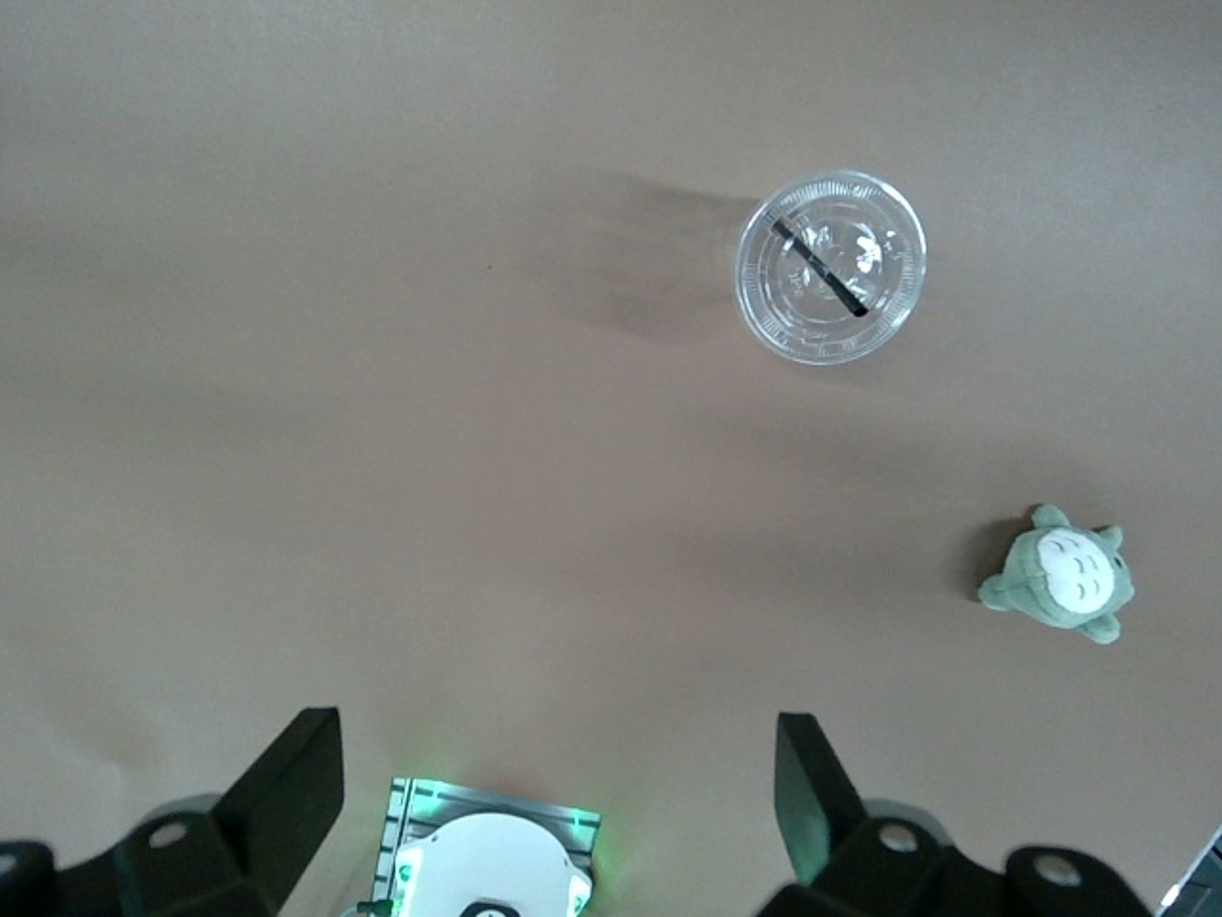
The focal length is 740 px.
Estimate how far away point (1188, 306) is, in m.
0.53
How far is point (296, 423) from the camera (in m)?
0.55
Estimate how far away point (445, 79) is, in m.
0.47
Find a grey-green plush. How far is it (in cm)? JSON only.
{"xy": [1060, 579], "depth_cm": 53.2}
